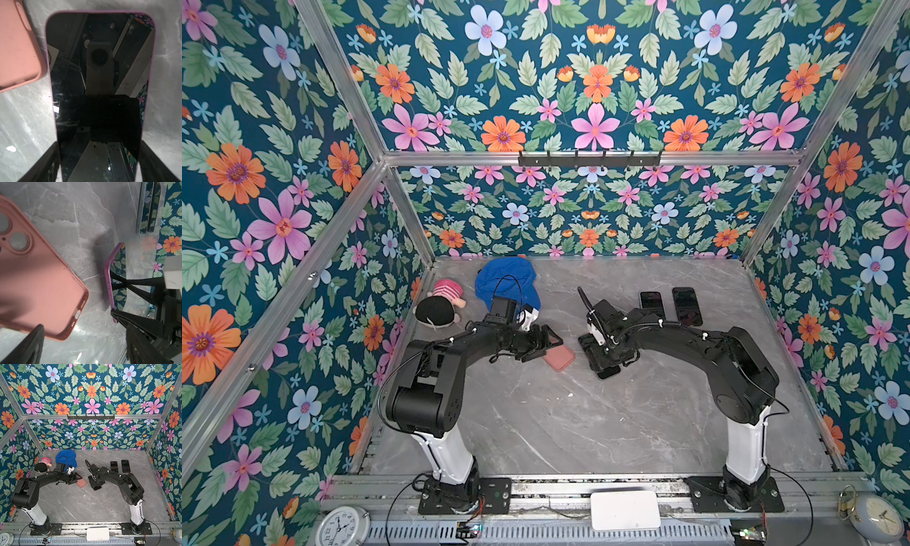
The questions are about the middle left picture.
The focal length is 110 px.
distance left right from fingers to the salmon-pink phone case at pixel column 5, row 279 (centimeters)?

Left 6.7 centimeters.

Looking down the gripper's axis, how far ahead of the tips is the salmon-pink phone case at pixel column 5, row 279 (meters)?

0.016 meters.

